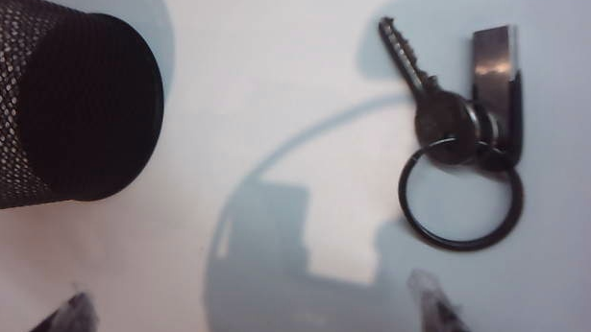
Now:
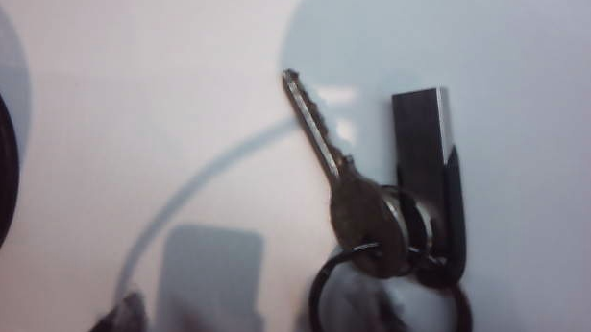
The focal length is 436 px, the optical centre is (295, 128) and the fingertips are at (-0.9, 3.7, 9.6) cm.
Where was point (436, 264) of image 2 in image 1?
[499, 153]
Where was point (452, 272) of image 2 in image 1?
[510, 159]
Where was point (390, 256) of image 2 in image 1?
[464, 146]
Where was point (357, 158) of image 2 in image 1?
[441, 79]
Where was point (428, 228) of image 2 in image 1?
[494, 129]
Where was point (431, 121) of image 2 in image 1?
[503, 50]
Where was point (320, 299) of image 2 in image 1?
[408, 179]
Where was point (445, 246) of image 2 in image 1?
[506, 142]
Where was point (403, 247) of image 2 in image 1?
[475, 139]
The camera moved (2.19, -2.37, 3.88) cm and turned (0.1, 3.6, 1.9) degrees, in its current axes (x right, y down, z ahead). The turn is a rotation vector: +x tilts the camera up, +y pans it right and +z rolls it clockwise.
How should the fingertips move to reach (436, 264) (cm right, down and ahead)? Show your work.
In image 1: (499, 153)
Lens distortion: small
With the camera's turn undone = (499, 153) rotated by (-0.1, -3.6, -1.9) degrees = (467, 147)
Disparity in y = 147 - 264 = -117 px
Pixels from centre = 147 - 128 = 19 px
Depth = (focal length * move down - pixels from centre * move ahead) / disparity = (436 * (-2.37) - 19 * 3.88) / (-117) = (-1033.32 - 73.72) / (-117) = -1107.04 / (-117) = 9.5 cm
Right of the camera = (x - centre x) * depth / focal length = (436 - 295) * 9.5 / 436 = 3.1 cm
Down from the camera = (y - centre y) * depth / focal length = (264 - 128) * 9.5 / 436 = 3.0 cm
Offset = (right, down, depth) - fingertips = (3.1, 3.0, 9.5) - (-0.9, 3.7, 9.6) = (4.0, -0.7, -0.1) cm
If I closed now, would that point be between the fingertips? maybe
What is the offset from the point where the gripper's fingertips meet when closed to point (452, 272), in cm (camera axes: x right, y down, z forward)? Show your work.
In image 1: (510, 159)
Lens distortion: small
With the camera's turn undone = (510, 159) rotated by (-0.1, -3.6, -1.9) degrees = (478, 152)
Disparity in y = 152 - 272 = -120 px
Pixels from centre = 152 - 128 = 24 px
Depth = (focal length * move down - pixels from centre * move ahead) / disparity = (436 * (-2.37) - 24 * 3.88) / (-120) = (-1033.32 - 93.12) / (-120) = -1126.44 / (-120) = 9.4 cm
Right of the camera = (x - centre x) * depth / focal length = (452 - 295) * 9.4 / 436 = 3.4 cm
Down from the camera = (y - centre y) * depth / focal length = (272 - 128) * 9.4 / 436 = 3.1 cm
Offset = (right, down, depth) - fingertips = (3.4, 3.1, 9.4) - (-0.9, 3.7, 9.6) = (4.3, -0.6, -0.2) cm
If I closed now, would that point be between the fingertips? maybe
